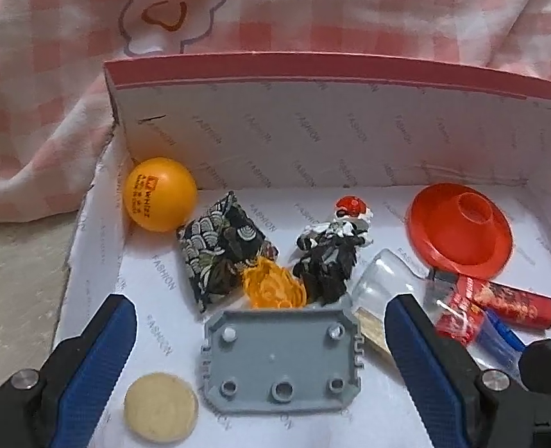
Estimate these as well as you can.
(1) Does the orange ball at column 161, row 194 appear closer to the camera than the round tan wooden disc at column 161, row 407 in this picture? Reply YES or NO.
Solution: NO
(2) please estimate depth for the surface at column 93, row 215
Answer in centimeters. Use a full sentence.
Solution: In camera coordinates, the surface at column 93, row 215 has a depth of 16.3 centimeters.
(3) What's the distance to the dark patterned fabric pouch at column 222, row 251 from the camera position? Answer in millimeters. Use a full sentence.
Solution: From the lens, the dark patterned fabric pouch at column 222, row 251 is about 173 millimeters away.
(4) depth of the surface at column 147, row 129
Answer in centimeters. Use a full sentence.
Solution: The camera sees the surface at column 147, row 129 at a depth of 19.6 centimeters.
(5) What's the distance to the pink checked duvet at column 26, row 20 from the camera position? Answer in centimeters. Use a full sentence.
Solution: Seen from the camera, the pink checked duvet at column 26, row 20 lies at a depth of 14.8 centimeters.
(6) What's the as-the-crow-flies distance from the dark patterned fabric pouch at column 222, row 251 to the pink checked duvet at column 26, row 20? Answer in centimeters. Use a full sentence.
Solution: The direct distance between the dark patterned fabric pouch at column 222, row 251 and the pink checked duvet at column 26, row 20 works out to 15.3 centimeters.
